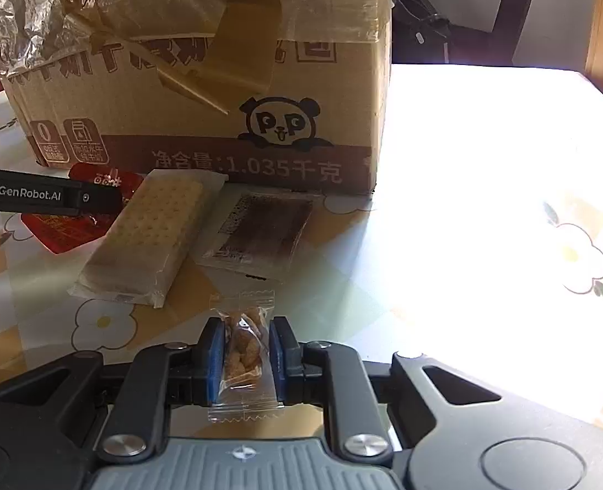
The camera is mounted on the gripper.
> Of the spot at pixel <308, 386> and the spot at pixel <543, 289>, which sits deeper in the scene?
The spot at pixel <543, 289>
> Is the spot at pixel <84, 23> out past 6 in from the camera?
Yep
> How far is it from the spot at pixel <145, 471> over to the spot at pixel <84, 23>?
Around 9.7 in
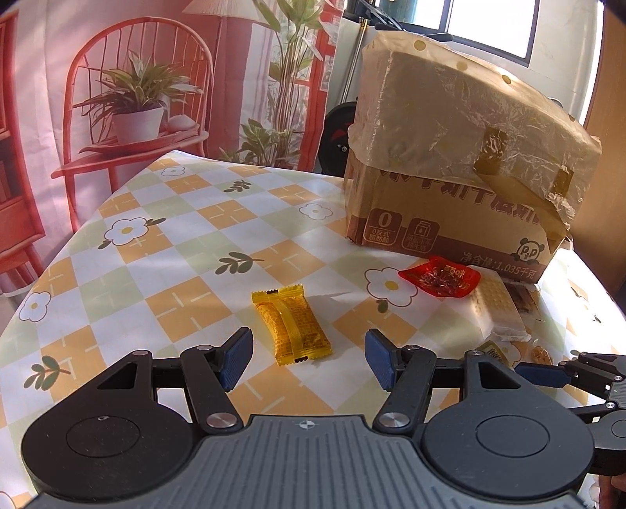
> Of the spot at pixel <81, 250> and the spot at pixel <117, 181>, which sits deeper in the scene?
The spot at pixel <117, 181>
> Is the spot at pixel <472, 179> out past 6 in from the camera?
Yep
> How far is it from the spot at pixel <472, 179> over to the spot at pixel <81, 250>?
Around 16.6 in
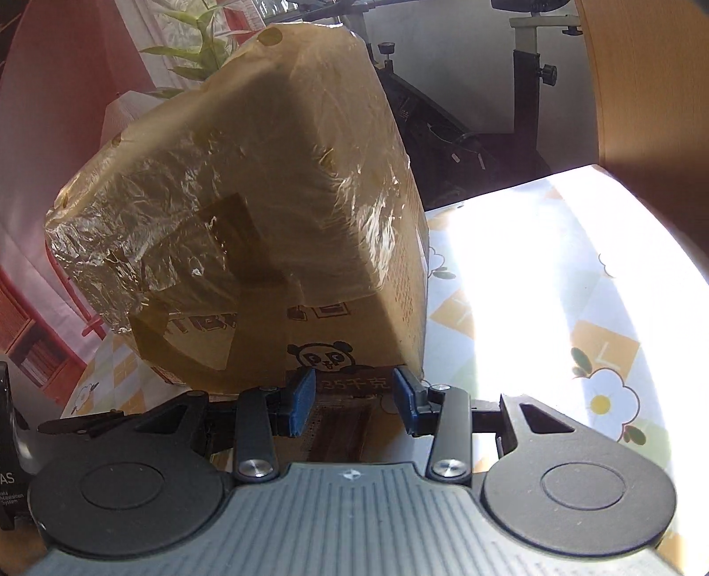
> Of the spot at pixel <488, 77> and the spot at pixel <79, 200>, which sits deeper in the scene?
The spot at pixel <488, 77>
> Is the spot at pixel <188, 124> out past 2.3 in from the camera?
Yep
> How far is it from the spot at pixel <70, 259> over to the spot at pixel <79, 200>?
Around 3.7 in
